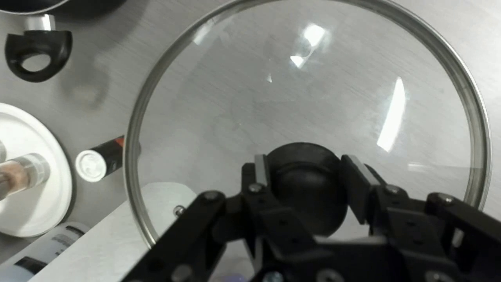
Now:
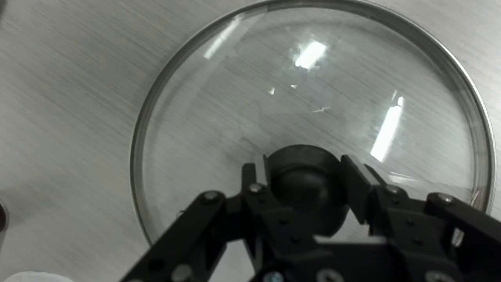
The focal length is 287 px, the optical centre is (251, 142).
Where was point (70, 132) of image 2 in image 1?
[189, 92]
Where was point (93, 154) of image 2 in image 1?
[205, 105]
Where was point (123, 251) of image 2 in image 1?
[224, 164]
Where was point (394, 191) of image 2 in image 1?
on the gripper
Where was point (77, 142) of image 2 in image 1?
[194, 98]
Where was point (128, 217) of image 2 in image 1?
[227, 142]
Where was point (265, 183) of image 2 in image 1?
on the gripper
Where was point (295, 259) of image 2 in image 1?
on the gripper
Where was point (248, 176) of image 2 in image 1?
on the gripper
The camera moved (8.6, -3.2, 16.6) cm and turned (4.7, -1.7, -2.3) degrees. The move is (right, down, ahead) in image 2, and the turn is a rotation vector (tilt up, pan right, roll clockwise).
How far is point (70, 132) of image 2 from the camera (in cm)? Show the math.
In image 1: (189, 92)
Lens distortion: small
Corrected for the turn = (189, 92) rotated by (-4.7, 1.7, 2.3) degrees = (200, 114)
Shift in x = 200 - 70 = 130 px
Pixels from centre = 200 - 251 = -51 px
Depth = (focal length * move right - pixels from centre * move ahead) / shift = (287 * 8.6 - (-51) * 16.6) / 130 = (2468.2 - (-846.6)) / 130 = 3314.8 / 130 = 25.5 cm
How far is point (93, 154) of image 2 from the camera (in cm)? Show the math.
In image 1: (205, 105)
Lens distortion: small
Corrected for the turn = (205, 105) rotated by (-4.7, 1.7, 2.3) degrees = (215, 127)
Shift in x = 215 - 93 = 122 px
Pixels from centre = 215 - 251 = -36 px
Depth = (focal length * move right - pixels from centre * move ahead) / shift = (287 * 8.6 - (-36) * 16.6) / 122 = (2468.2 - (-597.6)) / 122 = 3065.8 / 122 = 25.1 cm
